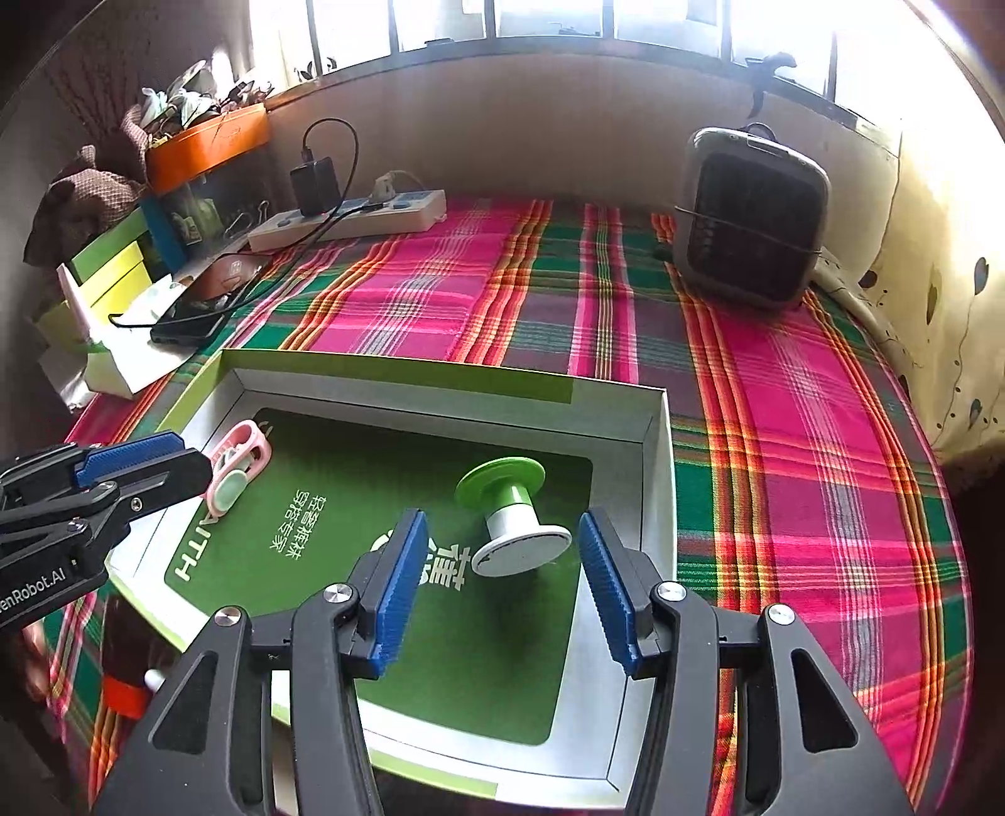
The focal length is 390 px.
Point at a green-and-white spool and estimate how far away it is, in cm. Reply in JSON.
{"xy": [500, 488], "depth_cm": 13.1}
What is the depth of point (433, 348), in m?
0.226
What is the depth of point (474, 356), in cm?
21.9
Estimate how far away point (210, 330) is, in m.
0.254
